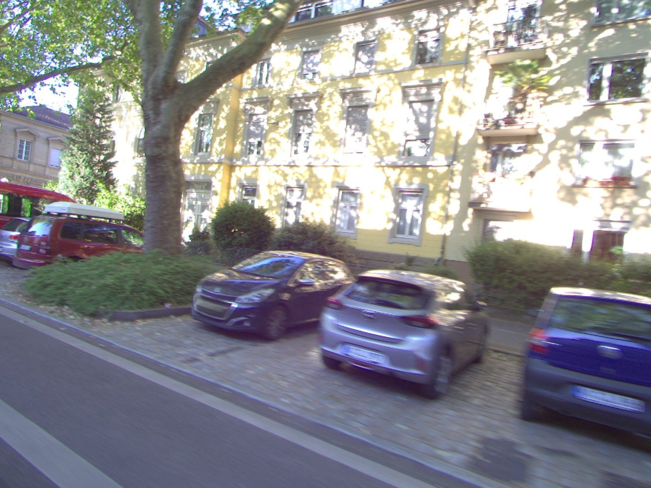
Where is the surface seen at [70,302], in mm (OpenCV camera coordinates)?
(-4603, 1021, 7338)

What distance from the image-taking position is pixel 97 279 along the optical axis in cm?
779

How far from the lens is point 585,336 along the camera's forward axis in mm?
4089

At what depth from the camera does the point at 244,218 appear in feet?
57.5

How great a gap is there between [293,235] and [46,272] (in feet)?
29.2

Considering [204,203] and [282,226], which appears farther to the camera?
[204,203]

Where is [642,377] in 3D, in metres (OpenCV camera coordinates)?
(3.06, 1.25, 3.79)

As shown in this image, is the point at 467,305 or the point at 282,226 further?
the point at 282,226

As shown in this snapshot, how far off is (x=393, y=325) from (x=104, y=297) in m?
5.30

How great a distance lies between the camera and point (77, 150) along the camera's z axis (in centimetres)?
2382

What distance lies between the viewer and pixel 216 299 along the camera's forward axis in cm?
672

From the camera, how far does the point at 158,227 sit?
9201 mm

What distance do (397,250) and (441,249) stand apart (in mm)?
1938

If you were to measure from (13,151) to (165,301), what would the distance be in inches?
1690

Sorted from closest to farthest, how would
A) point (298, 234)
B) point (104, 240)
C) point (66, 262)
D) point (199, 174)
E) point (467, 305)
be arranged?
point (467, 305), point (66, 262), point (104, 240), point (298, 234), point (199, 174)

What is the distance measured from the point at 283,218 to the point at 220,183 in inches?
175

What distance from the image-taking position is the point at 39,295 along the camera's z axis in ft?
25.4

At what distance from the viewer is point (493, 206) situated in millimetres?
14774

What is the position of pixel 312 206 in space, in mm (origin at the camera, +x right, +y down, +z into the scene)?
(-622, -1807, 20052)

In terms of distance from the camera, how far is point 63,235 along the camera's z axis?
10279 mm

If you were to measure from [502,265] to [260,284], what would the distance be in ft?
27.3

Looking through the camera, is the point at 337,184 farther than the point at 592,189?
Yes

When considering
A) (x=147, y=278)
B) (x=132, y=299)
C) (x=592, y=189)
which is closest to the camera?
(x=132, y=299)
